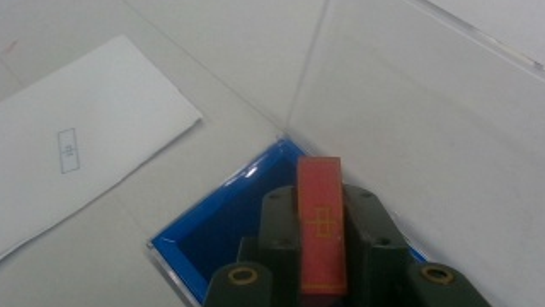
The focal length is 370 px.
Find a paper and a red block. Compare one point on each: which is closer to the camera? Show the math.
Paper: pixel (28, 162), depth ≈ 20.7 cm
Red block: pixel (321, 208), depth ≈ 9.3 cm
Compare the depths: 9.3 < 20.7
Closer: red block
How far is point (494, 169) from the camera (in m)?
0.193
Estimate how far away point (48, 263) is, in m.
0.179
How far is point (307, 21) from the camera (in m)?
0.252
